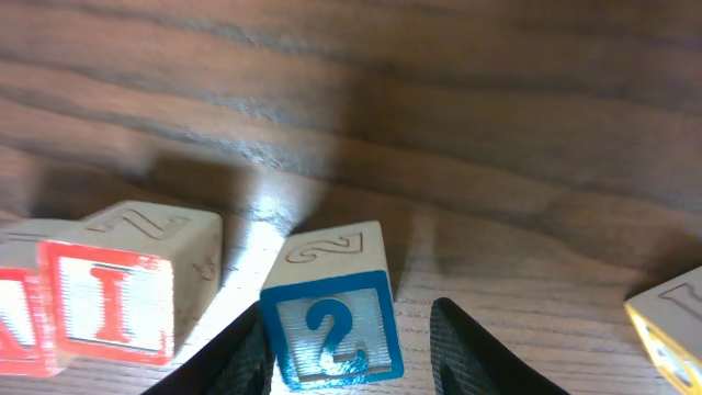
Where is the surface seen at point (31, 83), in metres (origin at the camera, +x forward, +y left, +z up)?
(0.099, 0.089, 0.032)

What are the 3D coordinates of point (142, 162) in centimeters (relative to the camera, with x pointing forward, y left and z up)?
(10.4, 6.0, 1.0)

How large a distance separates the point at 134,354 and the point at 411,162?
86 mm

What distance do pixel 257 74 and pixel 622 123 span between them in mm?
100

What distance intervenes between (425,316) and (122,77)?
4.49 inches

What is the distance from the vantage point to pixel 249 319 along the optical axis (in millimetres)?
83

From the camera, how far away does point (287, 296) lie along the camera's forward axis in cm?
7.9

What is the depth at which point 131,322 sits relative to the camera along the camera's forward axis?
0.084 meters

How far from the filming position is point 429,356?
118 millimetres

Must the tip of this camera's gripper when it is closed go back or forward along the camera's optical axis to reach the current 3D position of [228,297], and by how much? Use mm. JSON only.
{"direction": "forward", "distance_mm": 20}

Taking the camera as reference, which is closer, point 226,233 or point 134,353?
point 134,353

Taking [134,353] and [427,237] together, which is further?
[427,237]

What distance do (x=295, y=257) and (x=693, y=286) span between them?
0.112 metres

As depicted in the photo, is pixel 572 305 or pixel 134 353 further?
pixel 572 305

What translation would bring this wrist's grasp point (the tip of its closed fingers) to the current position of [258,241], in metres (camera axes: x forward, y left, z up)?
(0.014, 0.027, 0.021)

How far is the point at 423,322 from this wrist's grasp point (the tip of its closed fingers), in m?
0.032

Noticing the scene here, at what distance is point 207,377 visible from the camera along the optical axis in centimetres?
6.2

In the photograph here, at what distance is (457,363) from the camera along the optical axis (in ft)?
0.214

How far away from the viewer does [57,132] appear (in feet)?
0.336

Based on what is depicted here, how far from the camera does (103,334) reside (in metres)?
0.085

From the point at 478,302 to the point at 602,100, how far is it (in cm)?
6.7

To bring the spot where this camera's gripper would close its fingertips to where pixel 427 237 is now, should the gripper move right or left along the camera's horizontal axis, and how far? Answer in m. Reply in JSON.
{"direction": "right", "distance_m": 0.024}

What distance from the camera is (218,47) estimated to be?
0.312ft

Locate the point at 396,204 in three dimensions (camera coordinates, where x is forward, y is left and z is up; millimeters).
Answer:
(104, -14, -3)
